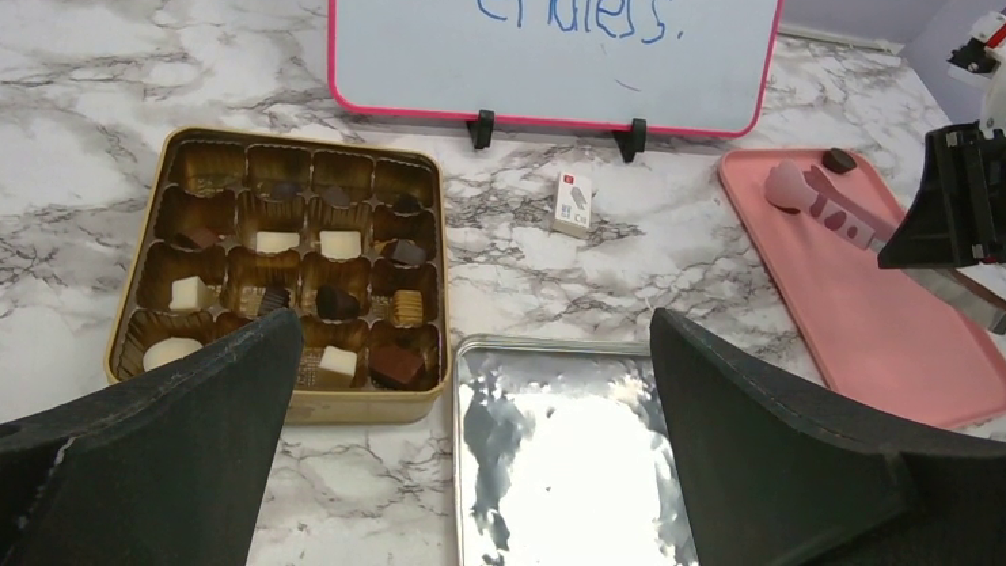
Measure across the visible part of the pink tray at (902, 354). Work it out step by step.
Physical size ≈ 32.4 cm
Opposite edges: (724, 156), (966, 424)
Size in pixels = √((966 - 724)² + (424 - 156)²) = 361 px
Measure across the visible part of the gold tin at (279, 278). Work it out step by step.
Physical size ≈ 18.1 cm
Opposite edges: (133, 262), (446, 298)
Size in pixels = √((446 - 133)² + (298 - 262)²) = 315 px
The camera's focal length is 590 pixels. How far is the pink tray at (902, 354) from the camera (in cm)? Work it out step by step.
Distance from the camera = focal length × physical size / size in pixels = 590 × 32.4 / 361 = 53.0 cm
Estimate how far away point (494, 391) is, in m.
0.407
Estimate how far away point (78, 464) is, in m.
0.069
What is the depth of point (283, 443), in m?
0.353
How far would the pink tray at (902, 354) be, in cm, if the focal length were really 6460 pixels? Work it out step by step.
Distance from the camera = focal length × physical size / size in pixels = 6460 × 32.4 / 361 = 579.8 cm
